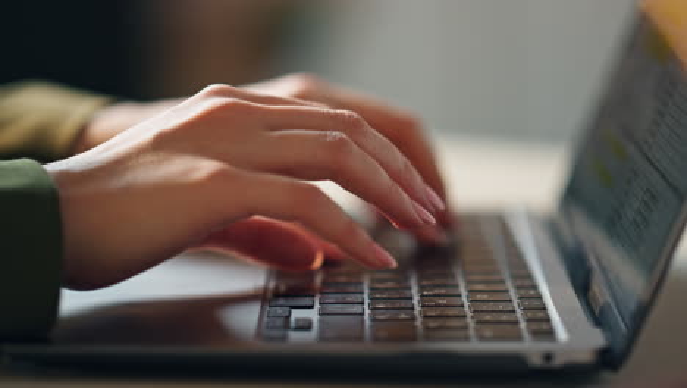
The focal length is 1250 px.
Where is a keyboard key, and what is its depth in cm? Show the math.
Location: (394, 331)
Opposite edges: (372, 331), (416, 331)
Size in the image = 416 - 372 = 44 px
True size ~ 1.6 cm
Distance from the camera = focal length * true size / size in the image = 1250 * 1.6 / 44 = 45.5 cm
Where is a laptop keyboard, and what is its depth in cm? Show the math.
Location: (414, 294)
Opposite edges: (262, 309), (535, 282)
Size in the image = sqrt((535 - 262)**2 + (309 - 282)**2) = 274 px
True size ~ 10.7 cm
Distance from the camera = focal length * true size / size in the image = 1250 * 10.7 / 274 = 48.8 cm
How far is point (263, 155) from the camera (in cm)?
46.4
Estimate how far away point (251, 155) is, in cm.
46.3
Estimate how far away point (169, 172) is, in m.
0.455
